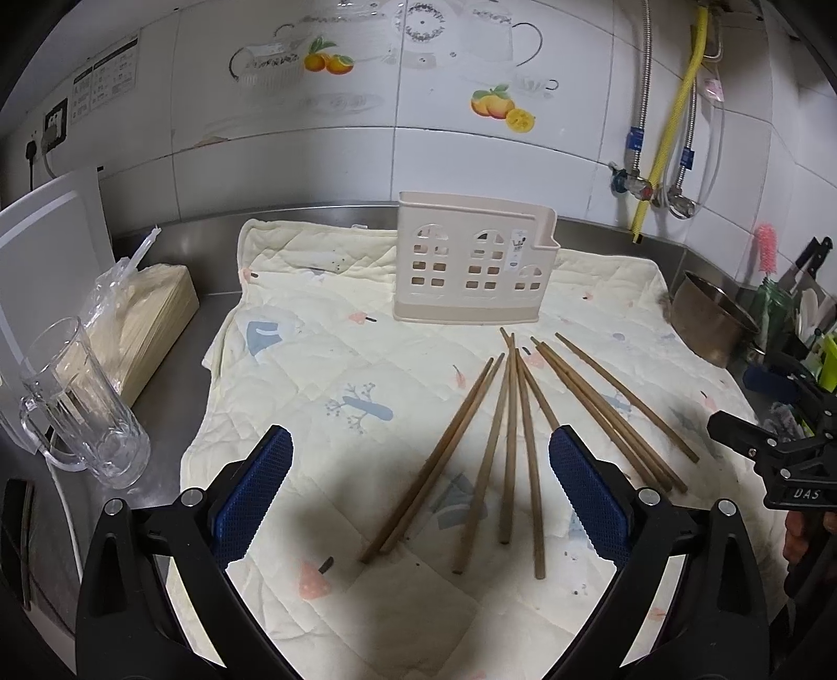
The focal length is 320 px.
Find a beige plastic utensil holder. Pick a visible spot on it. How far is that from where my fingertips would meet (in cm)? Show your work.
Where the fingertips would meet: at (421, 421), depth ~ 13.1 cm
Beige plastic utensil holder: at (475, 260), depth ~ 34.1 cm
Forward = object depth - fingertip depth = 34.1 - 13.1 = 21.0 cm
Right of the fingertips ~ 5.9 cm
Down from the fingertips ~ -11.9 cm
Straight-line distance = sqrt(forward**2 + right**2 + down**2) = sqrt(21.0**2 + 5.9**2 + (-11.9)**2) = 24.8 cm
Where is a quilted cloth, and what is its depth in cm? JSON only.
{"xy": [312, 355], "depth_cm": 31.7}
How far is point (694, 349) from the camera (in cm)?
38.1
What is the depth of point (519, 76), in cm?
32.4
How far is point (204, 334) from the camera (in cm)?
34.3
